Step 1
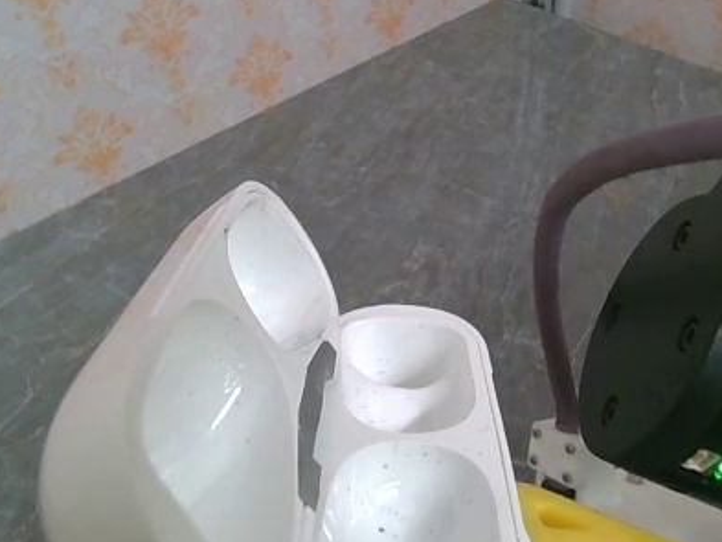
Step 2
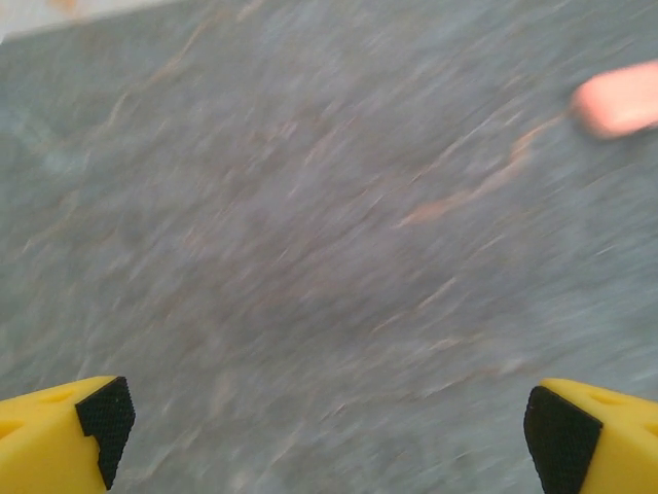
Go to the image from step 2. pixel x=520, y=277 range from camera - 22.9 cm.
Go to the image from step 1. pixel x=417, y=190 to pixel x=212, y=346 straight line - 44.0 cm.
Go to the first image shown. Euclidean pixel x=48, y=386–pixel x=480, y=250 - 26.2 cm.
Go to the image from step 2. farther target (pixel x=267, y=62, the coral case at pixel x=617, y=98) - Pixel x=267, y=62.
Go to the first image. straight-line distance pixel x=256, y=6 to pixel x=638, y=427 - 48.7 cm.
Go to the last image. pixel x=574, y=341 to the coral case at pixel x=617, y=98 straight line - 15.7 cm.
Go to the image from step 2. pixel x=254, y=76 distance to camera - 34.2 cm.
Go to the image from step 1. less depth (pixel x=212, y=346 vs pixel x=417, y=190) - Pixel x=212, y=346.
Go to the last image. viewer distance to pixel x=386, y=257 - 24.7 cm.
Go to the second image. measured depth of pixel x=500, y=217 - 24.8 cm.
